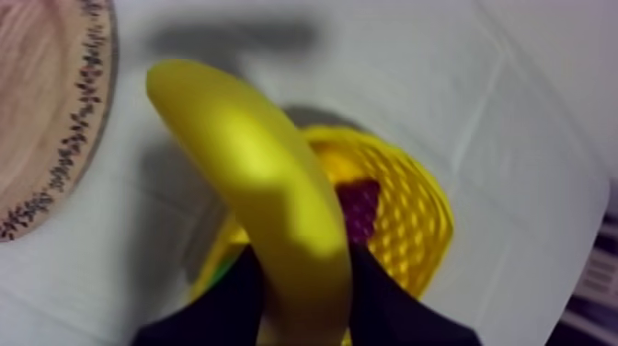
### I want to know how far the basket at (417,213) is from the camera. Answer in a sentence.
From the lens, the basket at (417,213) is about 12.5 in away.

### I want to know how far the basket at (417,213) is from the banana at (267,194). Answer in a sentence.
The distance of the basket at (417,213) from the banana at (267,194) is about 9.6 in.

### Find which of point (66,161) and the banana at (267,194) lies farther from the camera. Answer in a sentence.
Comparing how far point (66,161) and the banana at (267,194) are from the camera, the farther is point (66,161).

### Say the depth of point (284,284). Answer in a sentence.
The camera depth at point (284,284) is 4.2 in.

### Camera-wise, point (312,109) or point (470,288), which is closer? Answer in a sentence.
Between point (312,109) and point (470,288), the lens is nearest to point (312,109).

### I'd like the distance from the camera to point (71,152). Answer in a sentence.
The distance between the lens and point (71,152) is 9.9 in.

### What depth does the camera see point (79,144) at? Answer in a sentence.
From the lens, point (79,144) is about 10.0 in away.

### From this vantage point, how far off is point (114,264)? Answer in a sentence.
The distance from the camera to point (114,264) is 11.3 in.

